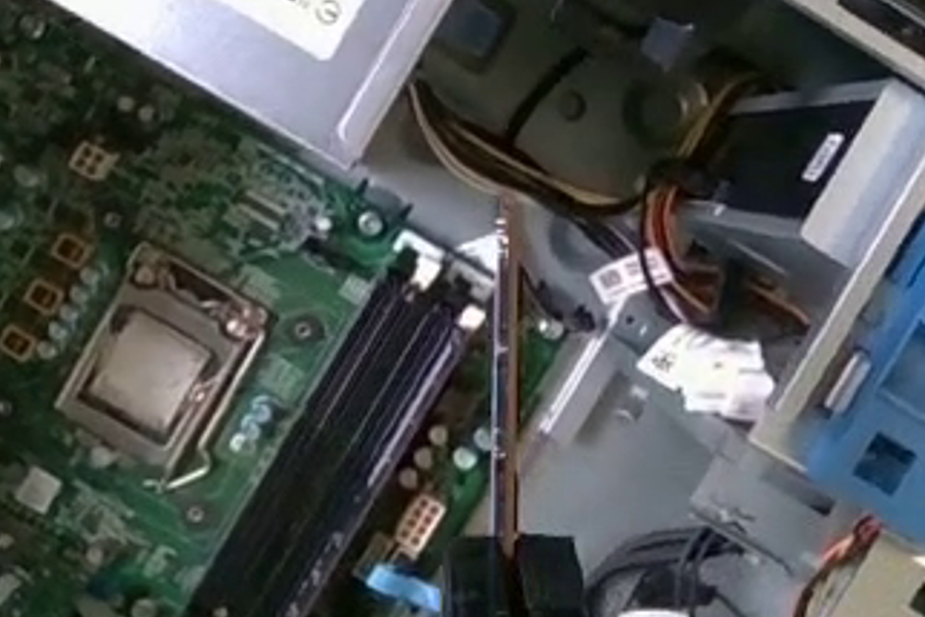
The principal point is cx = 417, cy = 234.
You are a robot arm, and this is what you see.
- How is the processor socket positioned relative to the camera? Give its x, y, z in mm, where the axes are x right, y down, z forward.
= (-86, 44, 385)
